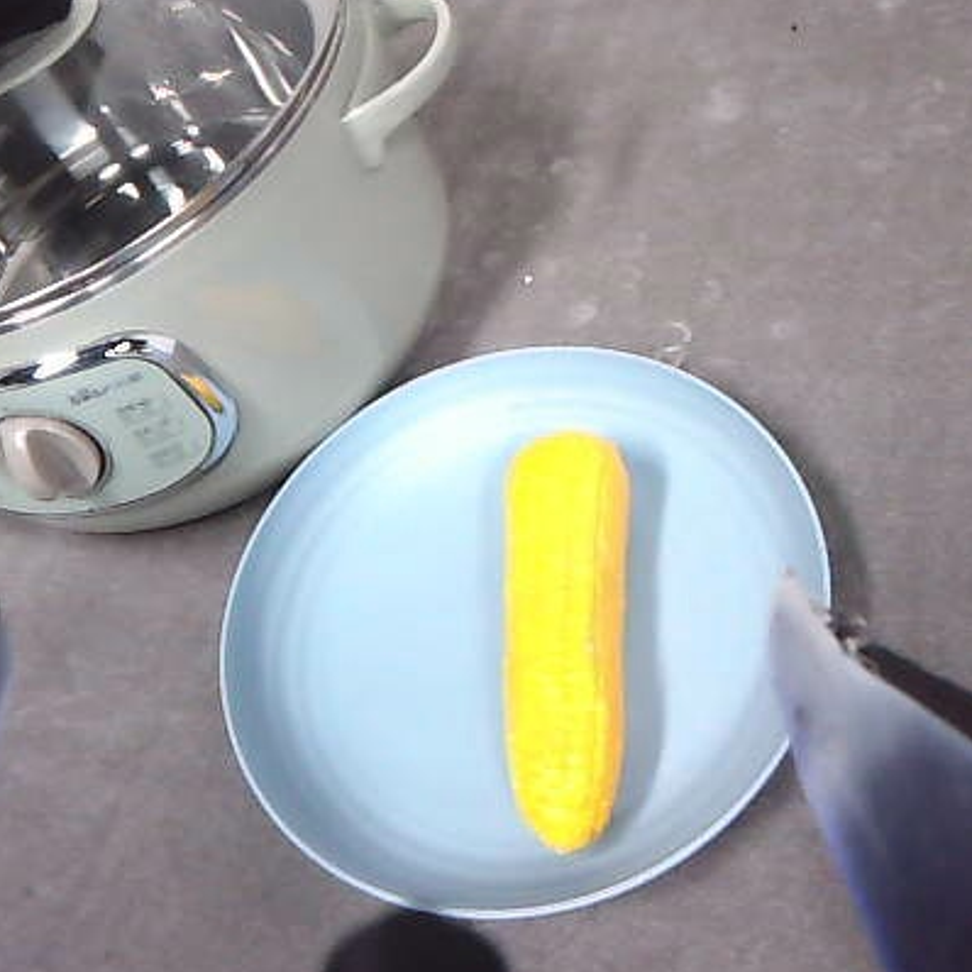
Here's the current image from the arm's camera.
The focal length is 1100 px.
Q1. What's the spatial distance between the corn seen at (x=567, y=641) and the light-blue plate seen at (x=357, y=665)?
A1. 9.0 cm

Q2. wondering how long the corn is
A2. 13.1 cm

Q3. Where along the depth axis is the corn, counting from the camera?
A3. 32.2 cm

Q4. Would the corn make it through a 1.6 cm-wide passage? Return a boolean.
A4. false

